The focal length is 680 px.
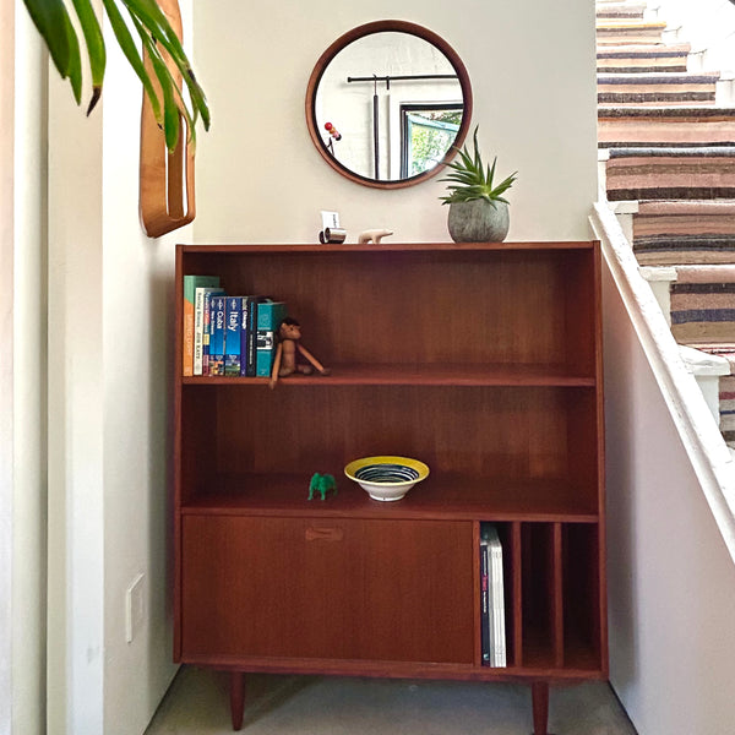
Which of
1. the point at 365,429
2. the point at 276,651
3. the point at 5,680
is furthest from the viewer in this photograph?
the point at 365,429

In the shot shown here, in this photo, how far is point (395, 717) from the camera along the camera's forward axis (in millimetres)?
1824

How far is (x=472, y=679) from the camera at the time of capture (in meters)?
1.67

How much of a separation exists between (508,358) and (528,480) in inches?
14.4

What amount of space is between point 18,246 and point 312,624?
1.11 m

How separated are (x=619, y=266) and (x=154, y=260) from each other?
1224 millimetres

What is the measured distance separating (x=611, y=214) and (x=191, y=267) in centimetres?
119

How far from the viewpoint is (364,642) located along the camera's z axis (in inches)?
67.0

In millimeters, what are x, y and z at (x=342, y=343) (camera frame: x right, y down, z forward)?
(-76, -72, 2047)

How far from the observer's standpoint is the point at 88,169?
1.45 m

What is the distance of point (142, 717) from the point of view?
5.60 ft

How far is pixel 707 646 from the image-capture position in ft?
4.23

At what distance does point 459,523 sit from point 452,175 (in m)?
0.97

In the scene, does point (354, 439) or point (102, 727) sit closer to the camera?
point (102, 727)

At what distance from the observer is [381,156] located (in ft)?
6.64

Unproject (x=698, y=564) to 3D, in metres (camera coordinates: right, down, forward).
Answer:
(0.64, 0.38, 1.31)

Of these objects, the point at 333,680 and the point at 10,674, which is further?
the point at 333,680

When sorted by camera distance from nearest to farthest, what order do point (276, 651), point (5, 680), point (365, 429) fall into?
point (5, 680) < point (276, 651) < point (365, 429)

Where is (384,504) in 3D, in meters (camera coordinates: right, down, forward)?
(0.04, 0.35, 1.75)

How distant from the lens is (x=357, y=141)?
203 cm

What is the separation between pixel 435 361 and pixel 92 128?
1.10 m

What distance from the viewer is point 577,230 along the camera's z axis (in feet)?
6.60

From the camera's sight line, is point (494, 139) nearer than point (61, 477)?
No
